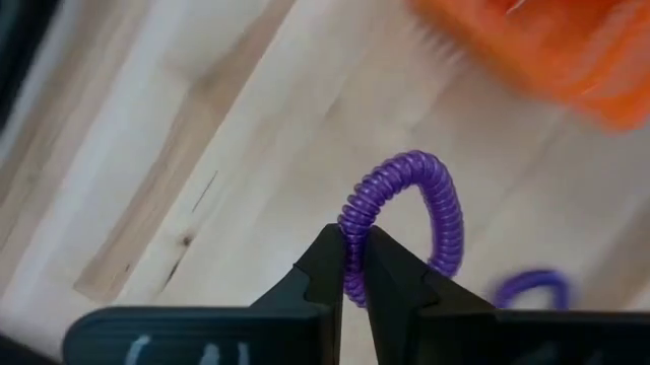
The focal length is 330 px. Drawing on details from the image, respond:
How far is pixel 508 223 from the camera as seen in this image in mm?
194

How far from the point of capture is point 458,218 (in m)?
0.11

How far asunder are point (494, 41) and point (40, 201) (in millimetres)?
255

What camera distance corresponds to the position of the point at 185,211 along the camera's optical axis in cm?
18.9

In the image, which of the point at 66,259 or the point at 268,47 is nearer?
the point at 268,47

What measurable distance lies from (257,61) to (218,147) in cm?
5.1

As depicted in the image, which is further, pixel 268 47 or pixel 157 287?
pixel 157 287

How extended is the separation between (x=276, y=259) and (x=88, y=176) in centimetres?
11.7

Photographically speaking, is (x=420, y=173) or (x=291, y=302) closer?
(x=291, y=302)

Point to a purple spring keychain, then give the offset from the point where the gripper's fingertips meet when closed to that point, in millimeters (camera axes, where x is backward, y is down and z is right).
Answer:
(441, 208), offset (3, -12, 27)

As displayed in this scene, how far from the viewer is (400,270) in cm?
7.4

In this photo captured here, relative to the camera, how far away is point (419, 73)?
0.570 feet

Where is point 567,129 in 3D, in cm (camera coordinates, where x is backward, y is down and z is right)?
(-18.2, -3.2, 13.4)

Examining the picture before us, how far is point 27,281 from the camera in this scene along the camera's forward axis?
19.9 cm

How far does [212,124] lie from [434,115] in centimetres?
12.0

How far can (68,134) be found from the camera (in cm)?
18.1

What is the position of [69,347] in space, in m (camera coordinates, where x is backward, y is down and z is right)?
(-0.035, 0.017, -0.028)

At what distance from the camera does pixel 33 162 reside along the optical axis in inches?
7.24
